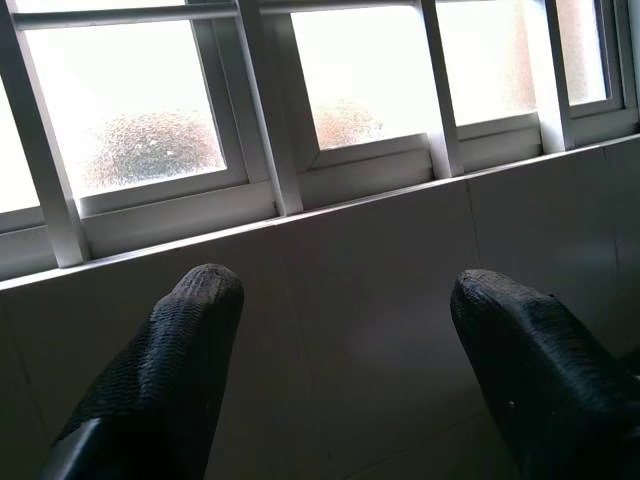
depth at the point at (117, 25): 36.5 cm
depth at the point at (371, 145): 45.0 cm
depth at the point at (54, 116): 35.6 cm
depth at the point at (240, 107): 40.0 cm
depth at the point at (467, 321): 9.4 cm
depth at the point at (619, 96): 59.0 cm
distance from camera to the point at (560, 138): 50.7 cm
